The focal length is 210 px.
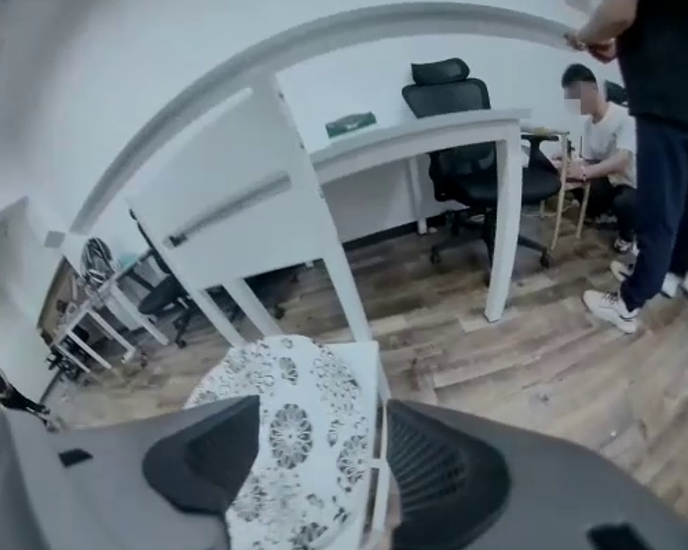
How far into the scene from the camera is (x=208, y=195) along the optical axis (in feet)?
0.888

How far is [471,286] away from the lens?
937 mm

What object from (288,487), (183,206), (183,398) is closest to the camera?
(288,487)

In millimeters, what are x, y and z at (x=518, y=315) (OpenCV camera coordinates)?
(728, 148, 721)

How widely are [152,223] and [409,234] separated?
149.2 centimetres

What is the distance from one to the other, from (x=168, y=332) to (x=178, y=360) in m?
0.629

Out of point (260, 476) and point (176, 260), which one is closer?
point (260, 476)

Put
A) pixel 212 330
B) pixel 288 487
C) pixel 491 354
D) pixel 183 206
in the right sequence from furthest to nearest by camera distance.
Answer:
pixel 212 330 → pixel 491 354 → pixel 183 206 → pixel 288 487

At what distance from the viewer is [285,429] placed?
0.870 ft

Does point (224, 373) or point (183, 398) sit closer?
point (224, 373)

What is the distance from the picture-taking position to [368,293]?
3.732 ft

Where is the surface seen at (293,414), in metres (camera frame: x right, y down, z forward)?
(-0.079, 0.221, 0.280)

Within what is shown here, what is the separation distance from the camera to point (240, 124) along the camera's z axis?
212 millimetres

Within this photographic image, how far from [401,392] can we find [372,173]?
4.277 feet

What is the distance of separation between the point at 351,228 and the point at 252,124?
1357 mm

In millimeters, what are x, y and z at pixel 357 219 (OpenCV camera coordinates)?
(96, -408, 1513)

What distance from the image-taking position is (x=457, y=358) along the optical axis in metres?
0.684

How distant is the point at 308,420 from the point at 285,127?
0.394 metres

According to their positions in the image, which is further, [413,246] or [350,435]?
[413,246]

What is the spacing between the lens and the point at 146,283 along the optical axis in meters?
1.362

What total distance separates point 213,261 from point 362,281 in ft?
3.196

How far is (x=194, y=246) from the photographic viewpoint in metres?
0.324

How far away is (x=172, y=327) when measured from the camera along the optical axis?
5.357 feet
